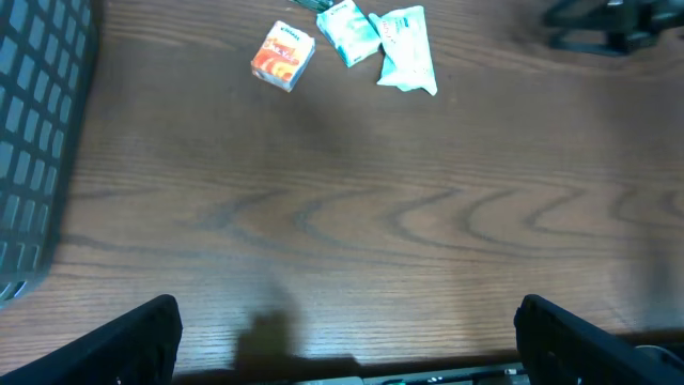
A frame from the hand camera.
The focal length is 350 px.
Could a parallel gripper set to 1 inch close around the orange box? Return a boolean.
false
